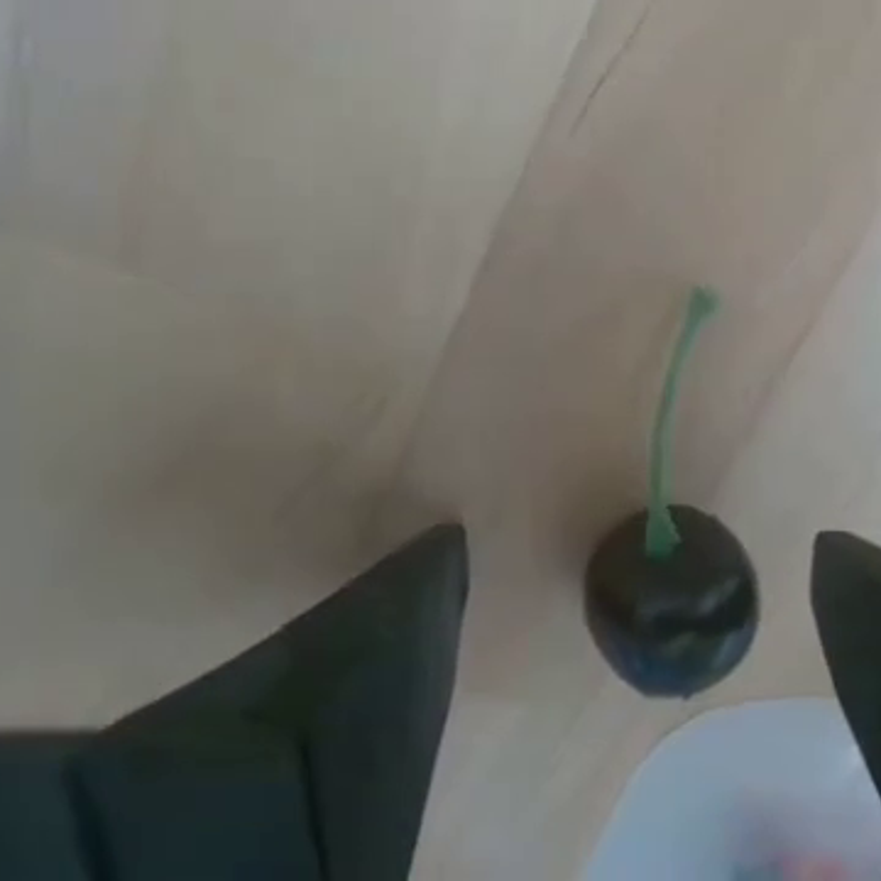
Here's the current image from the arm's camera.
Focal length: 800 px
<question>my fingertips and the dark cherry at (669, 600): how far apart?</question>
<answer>8 millimeters</answer>
